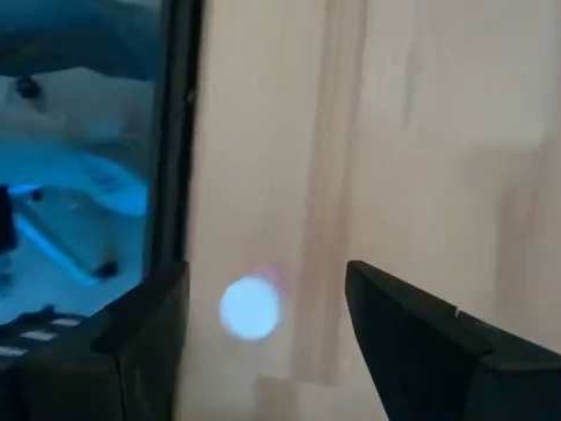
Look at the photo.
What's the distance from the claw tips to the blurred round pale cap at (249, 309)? 65 mm
